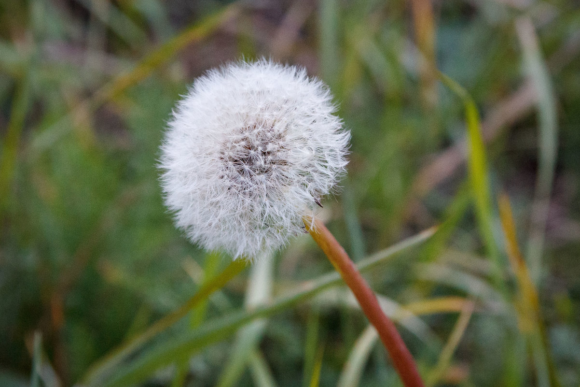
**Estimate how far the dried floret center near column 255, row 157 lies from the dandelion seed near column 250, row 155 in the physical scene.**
Straight line: 0.1 cm.

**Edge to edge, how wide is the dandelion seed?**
Best guess: 4.1 cm.

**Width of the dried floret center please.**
Something like 1.3 cm.

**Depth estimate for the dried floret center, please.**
It's roughly 11.2 cm from the lens.

